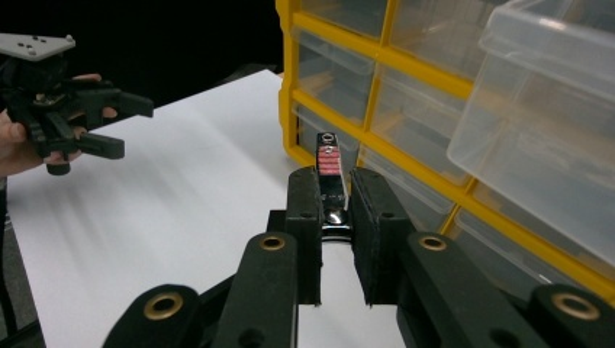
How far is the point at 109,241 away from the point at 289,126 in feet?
0.886

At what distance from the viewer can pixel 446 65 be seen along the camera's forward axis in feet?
0.812

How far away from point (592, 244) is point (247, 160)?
41.3cm

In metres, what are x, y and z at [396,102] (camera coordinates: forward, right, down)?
(0.301, 0.086, -0.068)

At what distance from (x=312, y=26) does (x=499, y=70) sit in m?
0.240

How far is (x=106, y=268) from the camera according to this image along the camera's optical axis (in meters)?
0.355

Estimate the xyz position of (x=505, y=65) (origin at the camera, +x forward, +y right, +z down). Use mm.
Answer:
(130, 83, -45)

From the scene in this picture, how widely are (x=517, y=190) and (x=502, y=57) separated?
69 mm

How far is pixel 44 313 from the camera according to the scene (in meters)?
0.319

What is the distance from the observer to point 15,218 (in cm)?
40.5

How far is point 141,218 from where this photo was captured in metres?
0.406

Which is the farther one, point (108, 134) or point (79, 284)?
point (108, 134)

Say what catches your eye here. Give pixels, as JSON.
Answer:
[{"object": "red label", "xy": [329, 160]}]

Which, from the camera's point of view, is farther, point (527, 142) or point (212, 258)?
point (212, 258)

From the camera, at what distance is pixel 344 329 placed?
310 millimetres

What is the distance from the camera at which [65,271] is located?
0.352 metres

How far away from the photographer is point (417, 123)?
29.6 cm

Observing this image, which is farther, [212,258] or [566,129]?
[212,258]
